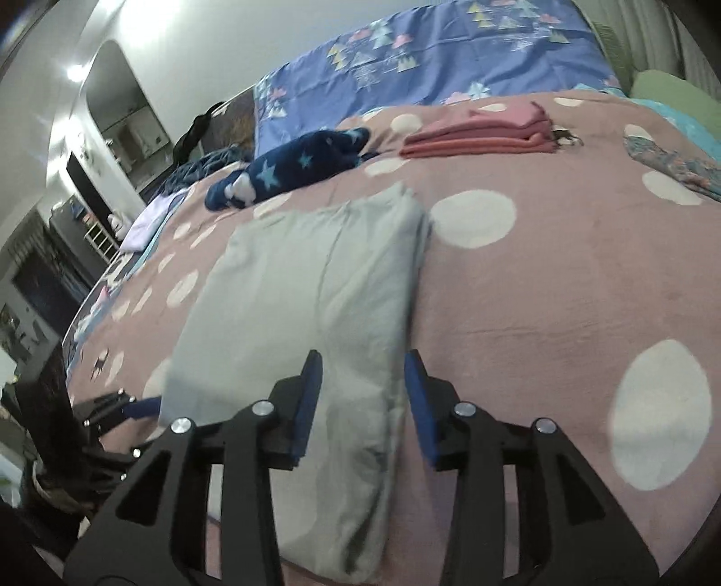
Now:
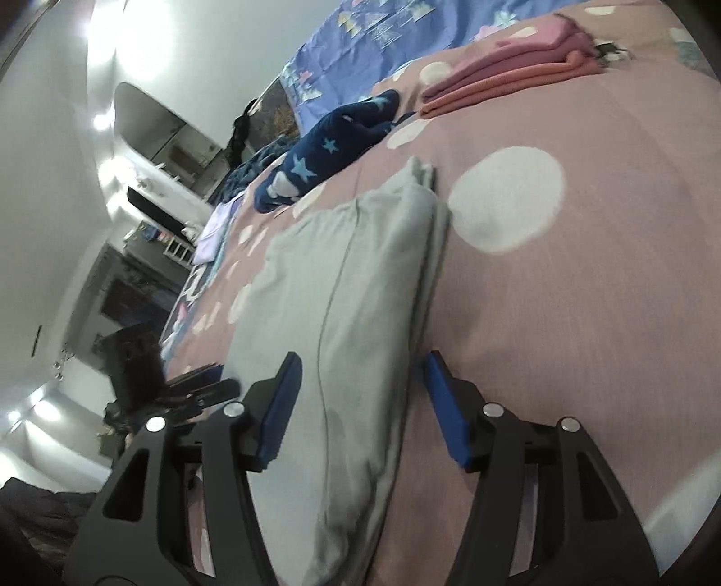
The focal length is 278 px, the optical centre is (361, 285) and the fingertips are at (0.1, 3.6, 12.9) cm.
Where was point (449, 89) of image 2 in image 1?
[429, 140]
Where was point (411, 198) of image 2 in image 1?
[405, 206]
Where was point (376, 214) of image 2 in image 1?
[367, 216]
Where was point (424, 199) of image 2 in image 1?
[416, 208]
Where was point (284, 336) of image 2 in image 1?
[256, 321]
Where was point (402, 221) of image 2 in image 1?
[398, 222]
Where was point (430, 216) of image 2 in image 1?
[419, 222]
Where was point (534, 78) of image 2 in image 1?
[500, 147]
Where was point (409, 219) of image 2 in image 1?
[404, 221]
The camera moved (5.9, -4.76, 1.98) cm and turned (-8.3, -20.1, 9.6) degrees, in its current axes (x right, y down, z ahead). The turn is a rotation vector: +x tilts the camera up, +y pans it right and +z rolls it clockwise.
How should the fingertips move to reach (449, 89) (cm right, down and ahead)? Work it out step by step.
Same point in image 1: (429, 140)
Lens distortion: too large to triangulate
Depth by eye: about 21.2 cm
Right of the camera: about 8.8 cm
Down from the camera: about -19.3 cm
From the fingertips = (right, down, depth) - fingertips = (8.8, -19.3, 21.2) - (0.1, 3.6, 12.9) = (8.7, -22.9, 8.3) cm
Would the fingertips close on that exact spot? no
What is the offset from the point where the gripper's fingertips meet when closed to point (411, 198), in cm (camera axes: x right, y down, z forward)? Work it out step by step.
Same point in image 1: (405, 206)
Lens distortion: small
With the camera's turn undone = (405, 206) rotated by (8.3, 20.1, -9.6) degrees = (500, 130)
Shift in x = 500 - 411 = 89 px
Pixels from centre = 500 - 361 = 139 px
Depth = (focal length * move right - pixels from centre * move ahead) / shift = (278 * 5.9 - 139 * 1.98) / 89 = (1640.2 - 275.22) / 89 = 1364.98 / 89 = 15.3 cm
Right of the camera: about 2.9 cm
Down from the camera: about -5.0 cm
From the fingertips = (right, down, depth) - fingertips = (2.9, -5.0, 15.3) - (0.1, 3.6, 12.9) = (2.8, -8.6, 2.4) cm
Would the fingertips close on that exact spot? no
